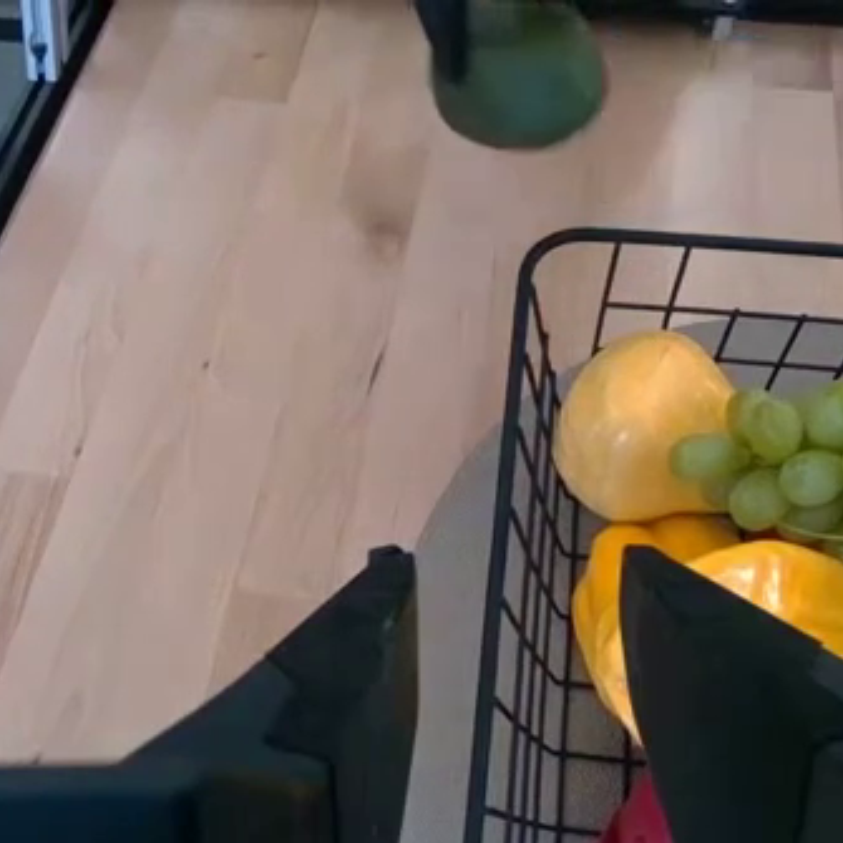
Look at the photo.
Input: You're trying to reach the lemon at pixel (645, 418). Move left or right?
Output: right
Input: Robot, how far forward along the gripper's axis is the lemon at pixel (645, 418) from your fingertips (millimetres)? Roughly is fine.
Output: 184
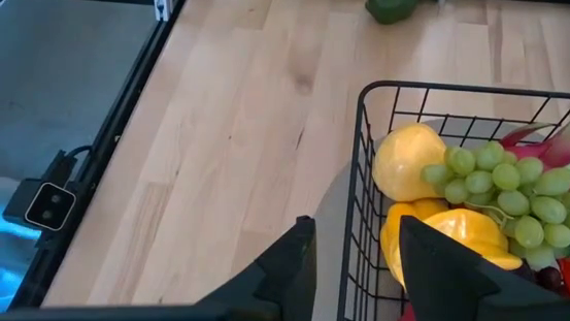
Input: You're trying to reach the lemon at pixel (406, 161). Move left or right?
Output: right
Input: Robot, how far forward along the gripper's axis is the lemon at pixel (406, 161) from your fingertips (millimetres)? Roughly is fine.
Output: 185
